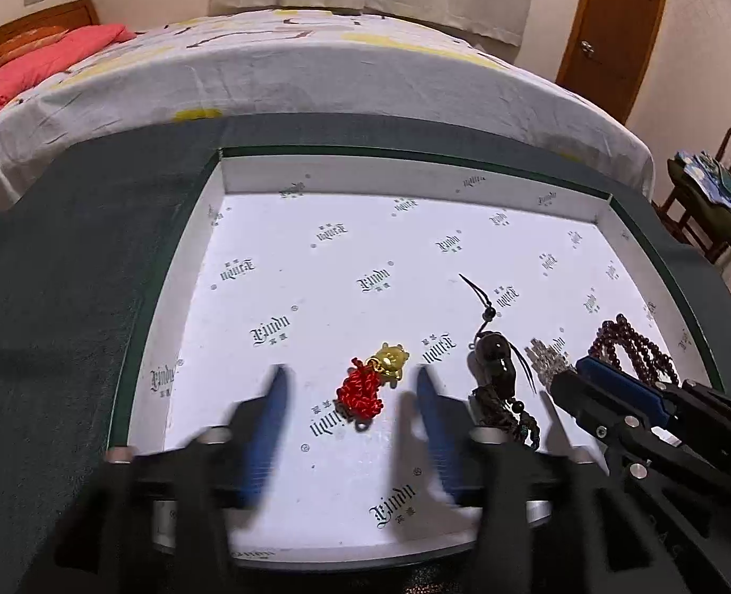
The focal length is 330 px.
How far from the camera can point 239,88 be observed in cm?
33.8

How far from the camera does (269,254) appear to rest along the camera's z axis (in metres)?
0.171

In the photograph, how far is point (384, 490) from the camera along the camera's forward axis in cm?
10.6

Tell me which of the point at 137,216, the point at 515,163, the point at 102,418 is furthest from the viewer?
the point at 515,163

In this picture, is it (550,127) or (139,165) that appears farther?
(550,127)

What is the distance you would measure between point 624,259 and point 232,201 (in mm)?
316

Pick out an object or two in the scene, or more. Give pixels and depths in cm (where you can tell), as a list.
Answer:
- wooden chair [699, 201]
- gold charm [389, 363]: 13.5 cm
- cord [493, 364]
- white-lined tray [257, 173]: 19.4 cm
- patterned sheet [300, 72]: 33.9 cm
- dark green cloth-covered table [45, 290]

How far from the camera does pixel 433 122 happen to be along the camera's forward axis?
369 millimetres

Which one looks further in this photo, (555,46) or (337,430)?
(555,46)

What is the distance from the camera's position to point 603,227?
24.1cm

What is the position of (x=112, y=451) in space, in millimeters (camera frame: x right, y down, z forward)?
(-67, 42, 61)

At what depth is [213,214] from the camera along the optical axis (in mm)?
178

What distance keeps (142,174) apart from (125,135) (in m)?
0.172

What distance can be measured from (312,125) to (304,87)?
0.080 m

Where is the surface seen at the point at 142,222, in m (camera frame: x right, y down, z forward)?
(-0.149, -0.050, 0.178)

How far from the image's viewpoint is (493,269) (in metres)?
0.188

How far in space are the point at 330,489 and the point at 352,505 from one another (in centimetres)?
1.0

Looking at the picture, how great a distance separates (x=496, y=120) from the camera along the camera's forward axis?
15.41 inches
